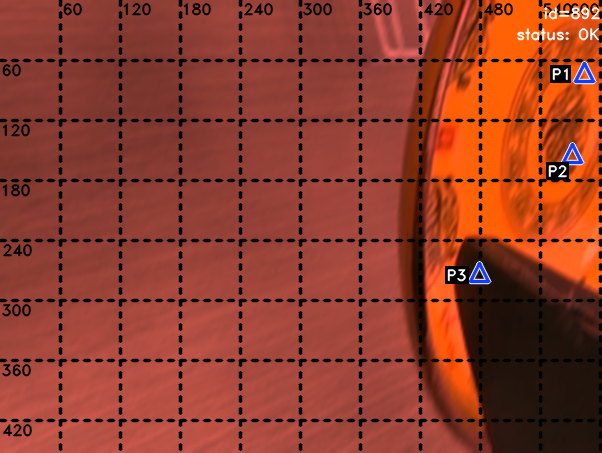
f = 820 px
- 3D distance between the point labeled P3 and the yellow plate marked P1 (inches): 3.2
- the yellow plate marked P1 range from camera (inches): 7.8
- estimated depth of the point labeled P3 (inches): 5.6
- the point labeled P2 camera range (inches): 8.0
